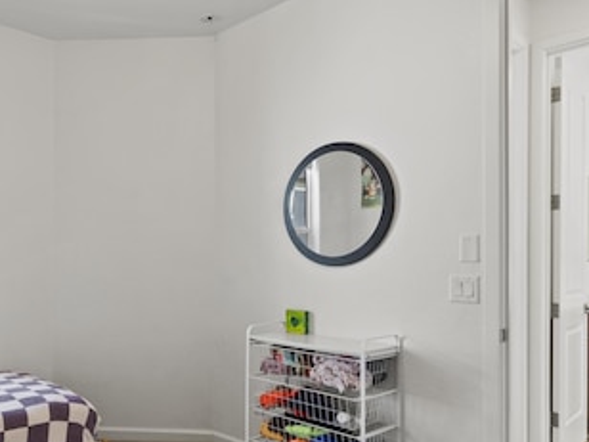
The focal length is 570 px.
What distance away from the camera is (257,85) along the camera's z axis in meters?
3.49

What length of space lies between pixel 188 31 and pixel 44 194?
138 cm

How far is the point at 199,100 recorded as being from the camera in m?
3.73

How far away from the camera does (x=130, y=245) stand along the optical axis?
3.61 metres

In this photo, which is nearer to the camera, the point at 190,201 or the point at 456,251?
the point at 456,251

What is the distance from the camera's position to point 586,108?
4.23 m

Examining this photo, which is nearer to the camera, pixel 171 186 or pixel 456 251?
pixel 456 251

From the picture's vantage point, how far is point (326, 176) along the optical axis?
122 inches

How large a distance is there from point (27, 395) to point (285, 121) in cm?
201

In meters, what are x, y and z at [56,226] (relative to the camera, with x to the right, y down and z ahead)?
(-1.56, 0.03, 3.56)

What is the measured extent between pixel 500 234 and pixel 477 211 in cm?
13

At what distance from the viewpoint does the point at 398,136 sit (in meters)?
2.87

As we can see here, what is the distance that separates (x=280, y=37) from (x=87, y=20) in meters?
1.16

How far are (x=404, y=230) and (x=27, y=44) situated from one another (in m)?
2.57

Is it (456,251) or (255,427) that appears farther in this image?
(255,427)

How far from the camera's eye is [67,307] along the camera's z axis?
352 cm

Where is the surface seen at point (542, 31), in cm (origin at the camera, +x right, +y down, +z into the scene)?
(130, -101, 354)

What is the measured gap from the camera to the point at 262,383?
3381mm

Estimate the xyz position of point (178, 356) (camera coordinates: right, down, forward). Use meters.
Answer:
(-0.75, 0.88, 3.59)

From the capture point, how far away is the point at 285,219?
3.27m

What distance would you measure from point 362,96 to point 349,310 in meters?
1.07
